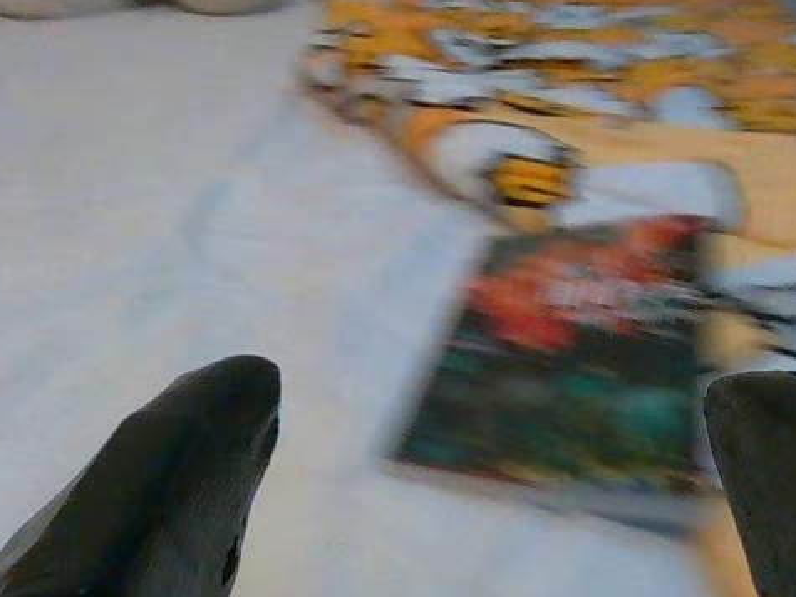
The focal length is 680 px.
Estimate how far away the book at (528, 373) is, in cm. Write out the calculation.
Real size ≈ 13.1 cm
Opposite edges: (426, 376), (699, 370)
Apparent size = √((699 − 426)² + (376 − 370)²) = 273 px
Depth = focal length × real size ÷ apparent size = 680 × 13.1 ÷ 273 = 32.6 cm
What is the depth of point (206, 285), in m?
0.42
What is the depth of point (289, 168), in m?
0.57
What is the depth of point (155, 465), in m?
0.07
